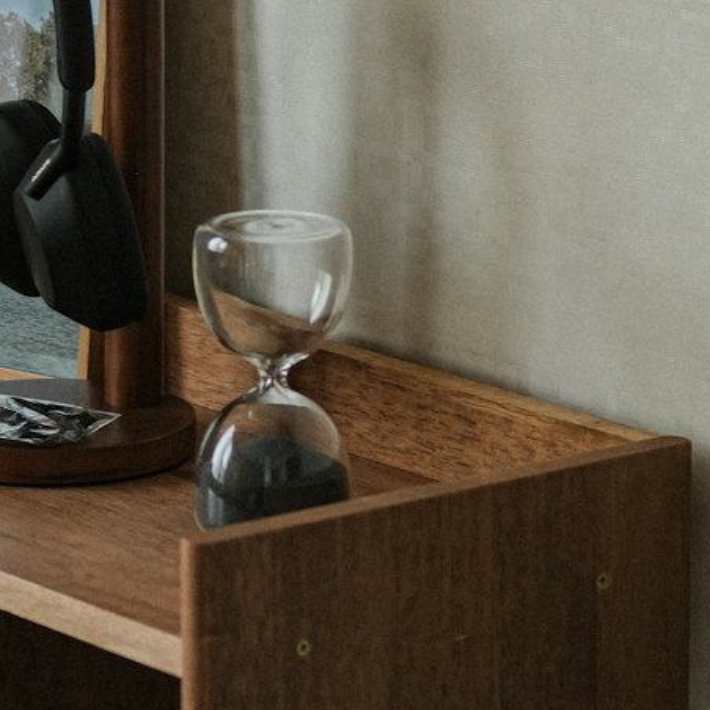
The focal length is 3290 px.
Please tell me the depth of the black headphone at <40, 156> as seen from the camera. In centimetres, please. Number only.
157.2
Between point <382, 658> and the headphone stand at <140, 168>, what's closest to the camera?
point <382, 658>
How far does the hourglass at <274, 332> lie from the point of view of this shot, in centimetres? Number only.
152.0
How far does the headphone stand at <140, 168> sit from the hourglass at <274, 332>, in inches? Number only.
7.0
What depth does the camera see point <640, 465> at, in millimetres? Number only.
1508
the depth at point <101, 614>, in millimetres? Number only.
1447
